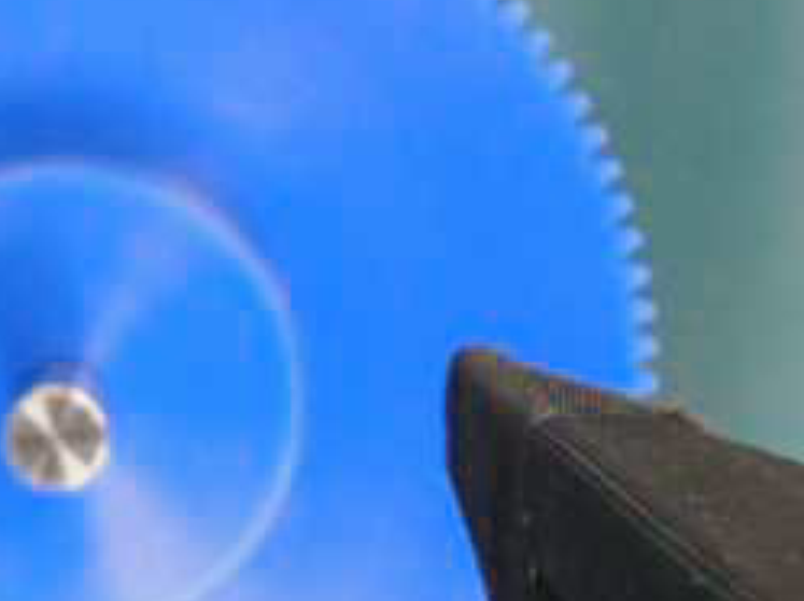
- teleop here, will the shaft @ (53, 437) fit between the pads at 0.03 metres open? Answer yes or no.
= Yes
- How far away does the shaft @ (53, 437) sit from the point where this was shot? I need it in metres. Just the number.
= 0.238
